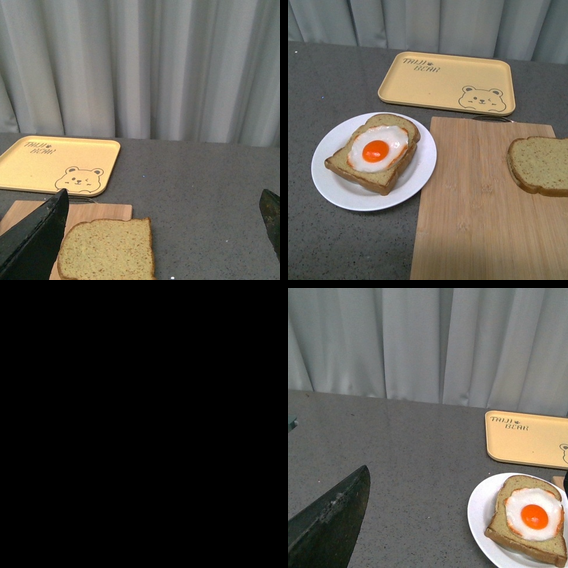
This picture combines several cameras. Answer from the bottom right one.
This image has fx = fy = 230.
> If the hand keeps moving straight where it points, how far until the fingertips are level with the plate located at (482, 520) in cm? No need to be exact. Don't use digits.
Seventeen centimetres.
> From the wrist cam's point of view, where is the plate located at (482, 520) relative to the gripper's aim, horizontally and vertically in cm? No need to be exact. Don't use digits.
Five centimetres to the right, twenty-four centimetres down.
